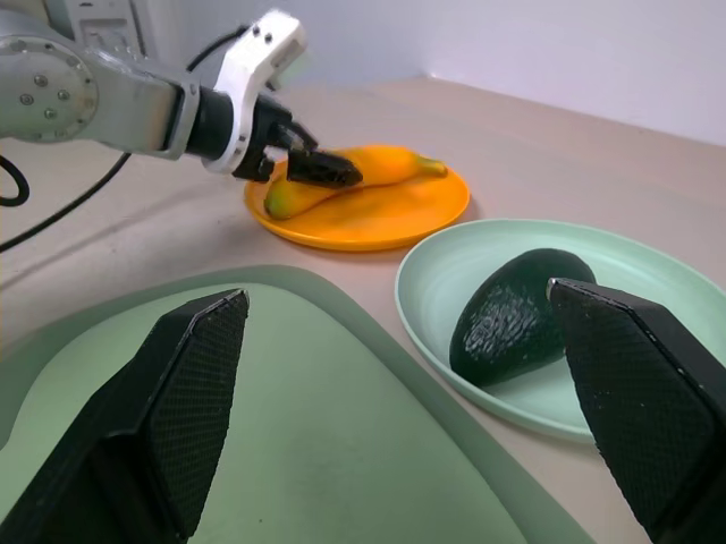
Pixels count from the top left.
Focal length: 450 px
Does the yellow banana at pixel [374, 169] appear closer to the camera than pixel [494, 292] in this picture? Write 1 for yes and 0 for no.
0
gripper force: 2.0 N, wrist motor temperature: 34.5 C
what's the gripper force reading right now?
the gripper force reads 2.0 N.
Depth order question: does pixel [222, 214] come after pixel [487, 364] going away from the camera? Write 1 for yes and 0 for no.
1
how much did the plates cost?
i can't tell what they cost from a photo.
Depth of pixel [513, 397] from the viewer in centimetres?
22.3cm.
how far is it pixel [292, 221] to the yellow banana at pixel [374, 169]
Use centimetres.
9.7cm.
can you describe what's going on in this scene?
a silver and black robot arm is reaching over an orange plate with a yellow banana-like item on it. nearby there's a pale green plate holding a dark green avocado-like item, and a larger green surface sits in front. the black jaws of the gripper with the camera show at the left and right edges.
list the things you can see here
a robot arm, a banana, an orange plate, an avocado, a pale green plate, a big green surface, black gripper jaws, a black cable and a wall outlet.
